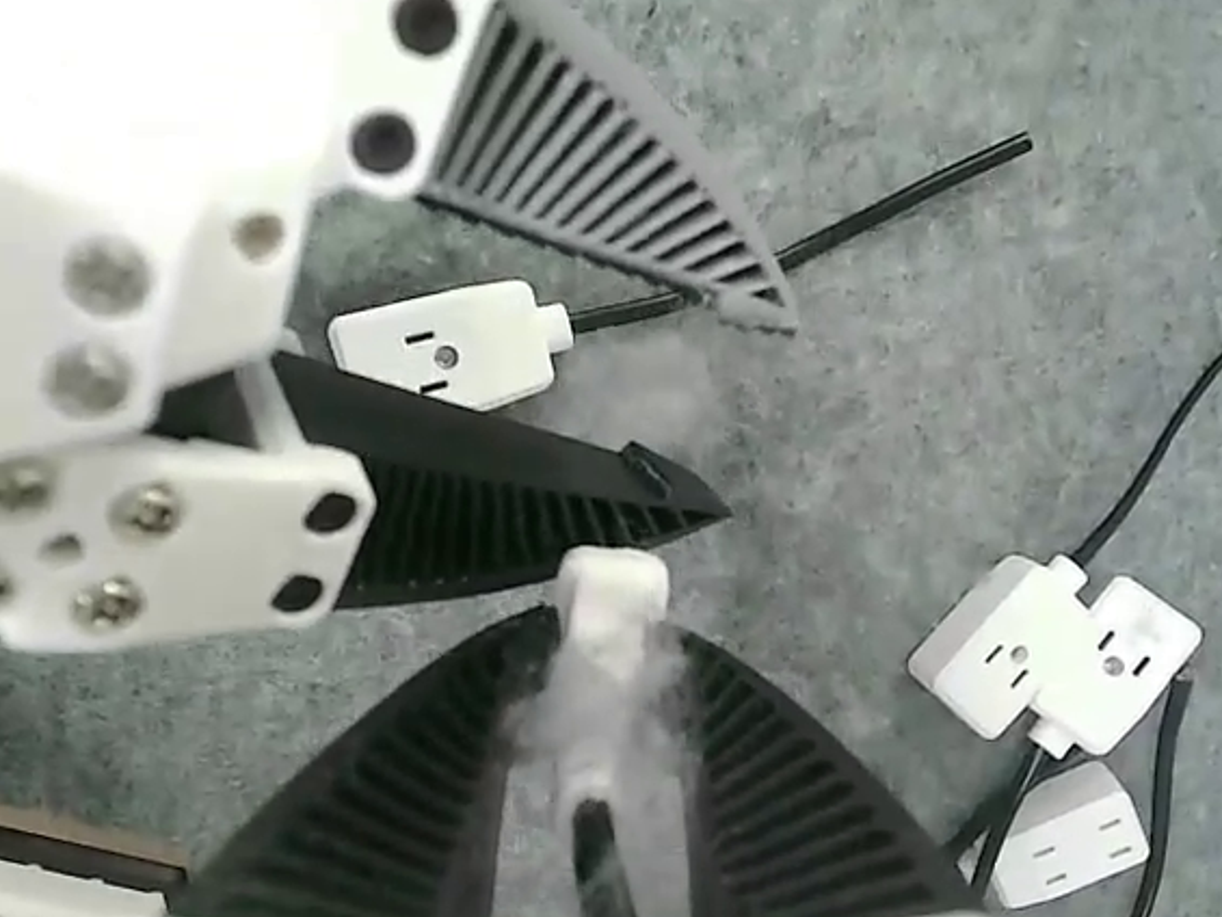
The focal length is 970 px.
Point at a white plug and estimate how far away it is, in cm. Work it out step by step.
Pixel: (1078, 833)
Endpoints: (998, 861), (1134, 806)
Apparent size = √((1134 - 998)² + (861 - 806)²) = 147 px
Physical size ≈ 4.4 cm
Distance from the camera = focal length × physical size / apparent size = 970 × 4.4 / 147 = 29.0 cm
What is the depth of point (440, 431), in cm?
12.2
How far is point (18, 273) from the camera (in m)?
0.062
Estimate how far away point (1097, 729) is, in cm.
28.8
